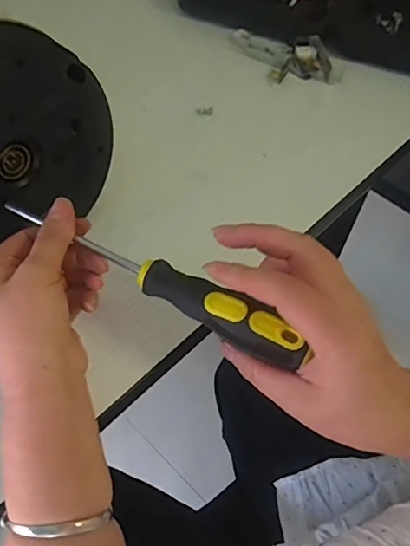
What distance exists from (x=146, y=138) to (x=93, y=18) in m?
0.193

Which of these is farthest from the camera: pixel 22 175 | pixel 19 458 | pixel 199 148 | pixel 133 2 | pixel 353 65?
pixel 133 2

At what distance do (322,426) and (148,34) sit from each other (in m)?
0.447

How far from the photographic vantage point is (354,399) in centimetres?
24.7

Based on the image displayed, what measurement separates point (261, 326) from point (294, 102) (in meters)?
0.303

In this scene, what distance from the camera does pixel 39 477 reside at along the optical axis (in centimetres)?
24.3

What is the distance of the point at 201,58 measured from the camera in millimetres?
519

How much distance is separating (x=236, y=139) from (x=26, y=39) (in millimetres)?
211

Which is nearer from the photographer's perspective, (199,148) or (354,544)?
(354,544)

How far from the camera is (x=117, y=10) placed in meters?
0.564

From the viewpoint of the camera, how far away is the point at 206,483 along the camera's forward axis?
3.208ft

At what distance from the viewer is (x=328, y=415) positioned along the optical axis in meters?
0.255

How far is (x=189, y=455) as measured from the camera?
39.60 inches

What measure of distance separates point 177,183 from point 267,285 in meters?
0.217

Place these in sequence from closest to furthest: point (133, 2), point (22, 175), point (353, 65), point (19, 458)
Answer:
point (19, 458), point (22, 175), point (353, 65), point (133, 2)

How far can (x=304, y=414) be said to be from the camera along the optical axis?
26.1 centimetres

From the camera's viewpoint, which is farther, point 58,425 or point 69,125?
point 69,125

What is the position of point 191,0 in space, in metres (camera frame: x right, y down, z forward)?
(-0.017, -0.285, 0.549)

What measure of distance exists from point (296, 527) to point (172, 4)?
56.0 cm

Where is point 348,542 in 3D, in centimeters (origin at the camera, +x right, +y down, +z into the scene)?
(7.8, 14.8, 26.4)

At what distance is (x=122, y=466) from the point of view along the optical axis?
0.995 m

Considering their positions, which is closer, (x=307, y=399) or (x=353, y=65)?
(x=307, y=399)

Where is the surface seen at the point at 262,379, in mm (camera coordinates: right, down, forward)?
(30, 59, 268)
